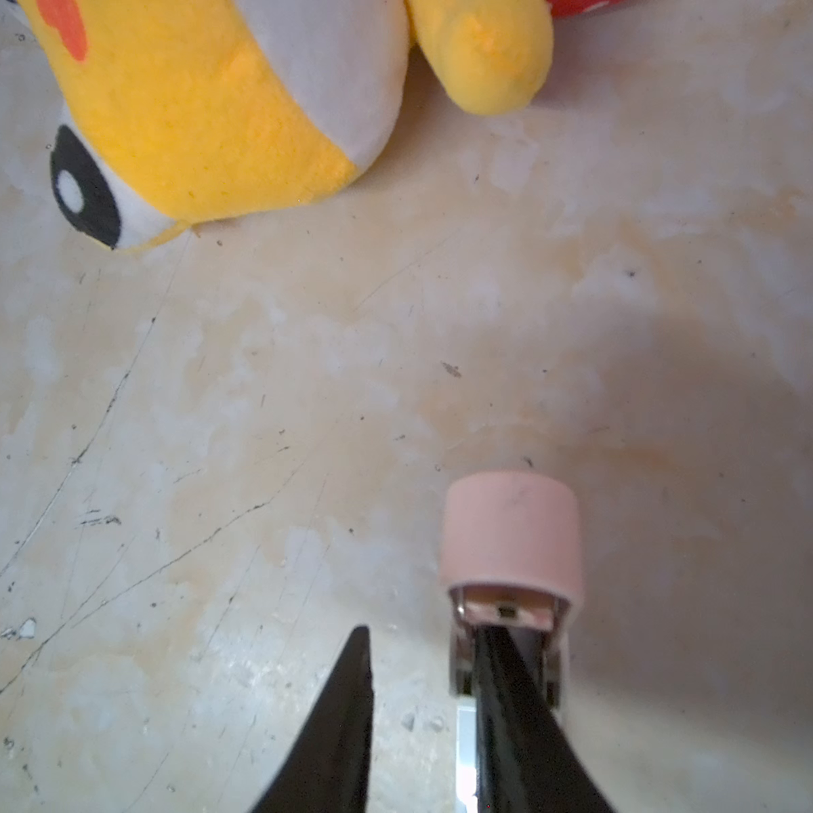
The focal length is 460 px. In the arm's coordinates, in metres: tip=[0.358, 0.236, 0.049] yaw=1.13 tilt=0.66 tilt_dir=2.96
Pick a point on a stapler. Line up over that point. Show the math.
Stapler: at (511, 546)
Going straight down, the gripper lands at: (444, 606)
Gap right in the image ~ 0.020 m
Gap up in the image ~ 0.025 m
Image right, in the arm's axes = (cos(yaw), sin(yaw)) = (cos(1.13), sin(1.13)) = (0.427, 0.904)
Image up, in the arm's axes = (-sin(yaw), cos(yaw)) = (-0.904, 0.427)
Move = gap right * image right + gap up * image up = 0.020 * (0.427, 0.904) + 0.025 * (-0.904, 0.427) = (-0.014, 0.029) m
New position = tip + move = (0.358, 0.236) + (-0.014, 0.029) = (0.344, 0.265) m
Distance to move = sqrt((-0.014)**2 + 0.029**2) = 0.032 m
Lined up already (within 0.02 m)? 0.032 >= 0.02, so no
